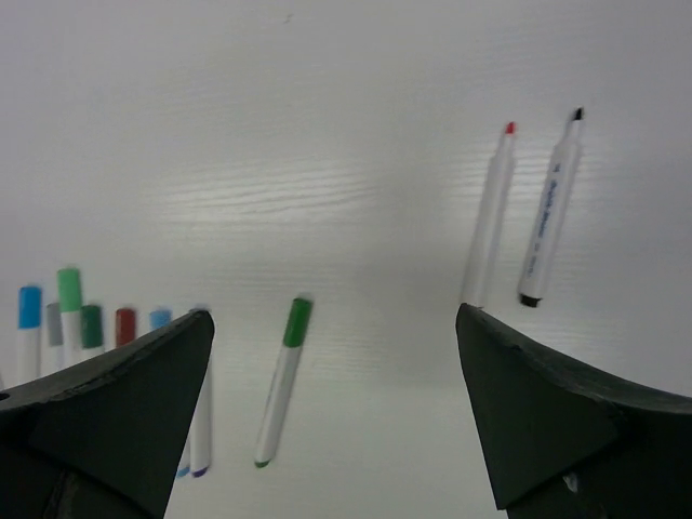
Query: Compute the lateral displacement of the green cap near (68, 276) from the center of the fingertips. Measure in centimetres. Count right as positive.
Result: -19.5
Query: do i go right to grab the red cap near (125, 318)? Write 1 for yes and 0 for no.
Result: 0
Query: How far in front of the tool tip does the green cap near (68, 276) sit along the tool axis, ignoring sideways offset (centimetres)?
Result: 10.8
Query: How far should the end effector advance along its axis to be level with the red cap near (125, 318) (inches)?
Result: 3.2
